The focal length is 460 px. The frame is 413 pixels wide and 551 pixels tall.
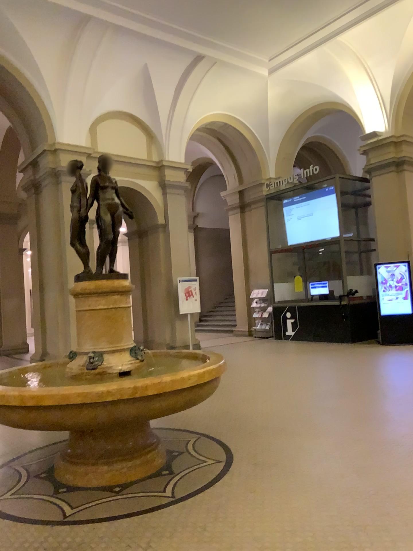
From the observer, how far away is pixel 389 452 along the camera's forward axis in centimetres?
353

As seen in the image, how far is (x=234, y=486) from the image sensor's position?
122 inches

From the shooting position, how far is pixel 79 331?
3.59 metres

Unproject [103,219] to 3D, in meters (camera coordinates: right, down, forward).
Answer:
(-0.84, -0.41, 3.73)

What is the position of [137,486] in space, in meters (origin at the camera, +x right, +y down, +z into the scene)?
(-0.48, 1.53, 3.22)

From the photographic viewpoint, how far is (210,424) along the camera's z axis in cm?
449

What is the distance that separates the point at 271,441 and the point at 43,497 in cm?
186

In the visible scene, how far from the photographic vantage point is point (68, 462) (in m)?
3.41

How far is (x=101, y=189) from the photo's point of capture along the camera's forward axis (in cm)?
374

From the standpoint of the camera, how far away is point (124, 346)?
372 cm

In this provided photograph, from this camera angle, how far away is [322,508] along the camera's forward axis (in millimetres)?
2705

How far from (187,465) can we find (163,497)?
565mm

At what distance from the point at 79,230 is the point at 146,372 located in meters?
1.30

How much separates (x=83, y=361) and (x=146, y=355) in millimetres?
676

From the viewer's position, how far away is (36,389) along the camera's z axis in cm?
289

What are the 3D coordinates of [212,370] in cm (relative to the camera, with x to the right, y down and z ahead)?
(6, 75, 341)

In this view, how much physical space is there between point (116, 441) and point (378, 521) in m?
1.92

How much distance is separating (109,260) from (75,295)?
0.39 m
